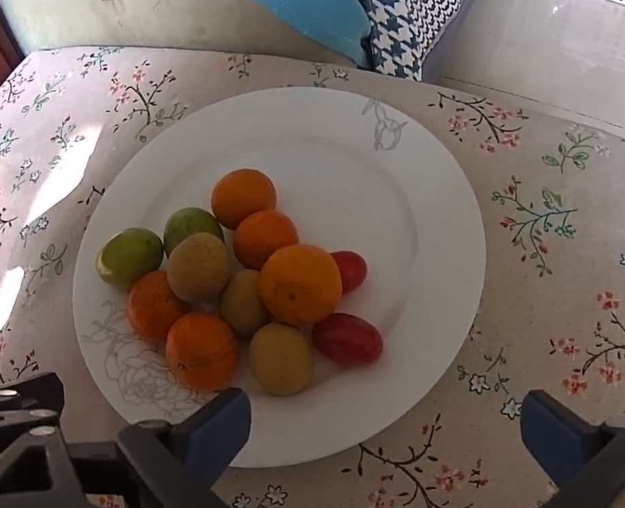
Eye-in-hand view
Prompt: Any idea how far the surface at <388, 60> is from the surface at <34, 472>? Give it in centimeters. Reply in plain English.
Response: The Euclidean distance from the surface at <388, 60> to the surface at <34, 472> measures 37.0 centimeters.

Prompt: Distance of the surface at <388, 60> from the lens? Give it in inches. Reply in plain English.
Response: Relative to the camera, the surface at <388, 60> sits at a depth of 14.7 inches.

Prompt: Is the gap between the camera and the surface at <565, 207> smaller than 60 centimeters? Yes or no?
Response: Yes.

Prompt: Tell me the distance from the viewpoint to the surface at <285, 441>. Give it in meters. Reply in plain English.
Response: The surface at <285, 441> lies at roughly 0.193 meters from the camera.

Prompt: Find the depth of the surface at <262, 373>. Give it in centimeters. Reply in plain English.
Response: The z-distance from the camera to the surface at <262, 373> is 19.6 centimeters.

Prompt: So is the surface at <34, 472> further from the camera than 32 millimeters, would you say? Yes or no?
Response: Yes.

